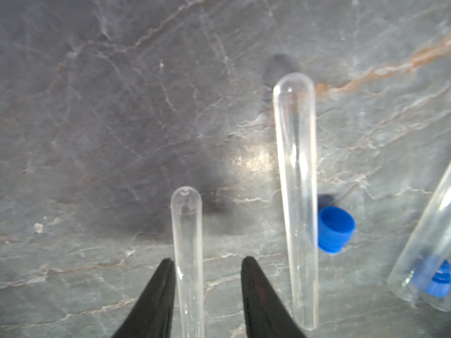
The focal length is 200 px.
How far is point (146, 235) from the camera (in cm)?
10.1
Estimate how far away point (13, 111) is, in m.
0.07
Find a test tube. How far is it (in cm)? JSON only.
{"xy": [294, 90], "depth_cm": 7.2}
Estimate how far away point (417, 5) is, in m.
0.07
